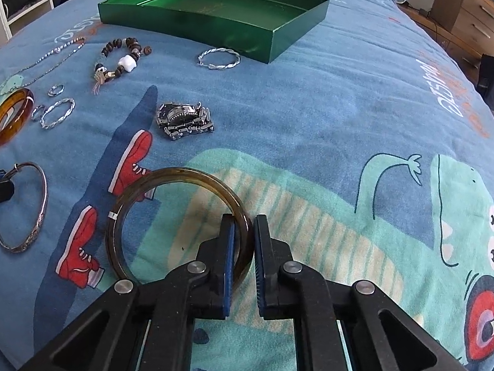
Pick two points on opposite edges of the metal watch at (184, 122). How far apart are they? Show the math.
Physical size: about 2.0 cm
Edges: (180, 104), (187, 135)
Size in the image = sqrt((187 - 180)^2 + (135 - 104)^2) = 32 px
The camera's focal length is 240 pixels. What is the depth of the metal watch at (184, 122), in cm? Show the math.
Distance from the camera = focal length * physical size / size in the image = 240 * 2.0 / 32 = 15.0 cm
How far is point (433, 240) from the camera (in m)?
0.11
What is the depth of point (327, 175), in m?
0.14
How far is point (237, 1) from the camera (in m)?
0.33
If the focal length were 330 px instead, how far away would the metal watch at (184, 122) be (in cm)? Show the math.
Distance from the camera = focal length * physical size / size in the image = 330 * 2.0 / 32 = 20.6 cm
